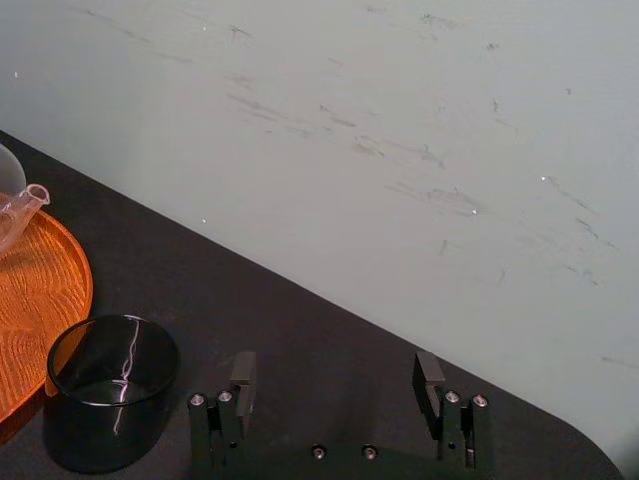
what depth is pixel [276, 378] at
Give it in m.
0.319 metres
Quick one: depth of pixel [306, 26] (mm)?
353 millimetres
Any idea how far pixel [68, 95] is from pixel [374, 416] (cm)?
49.1 centimetres
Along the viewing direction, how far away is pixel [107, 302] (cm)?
32.5 centimetres
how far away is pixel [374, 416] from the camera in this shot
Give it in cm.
32.2 centimetres
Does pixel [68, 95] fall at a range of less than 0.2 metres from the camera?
no
